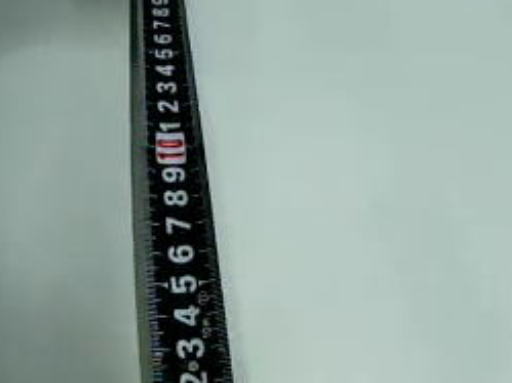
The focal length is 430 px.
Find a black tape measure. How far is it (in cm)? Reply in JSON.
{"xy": [183, 304], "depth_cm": 12.5}
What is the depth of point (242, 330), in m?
0.137
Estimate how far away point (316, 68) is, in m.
0.185
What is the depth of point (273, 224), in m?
0.152
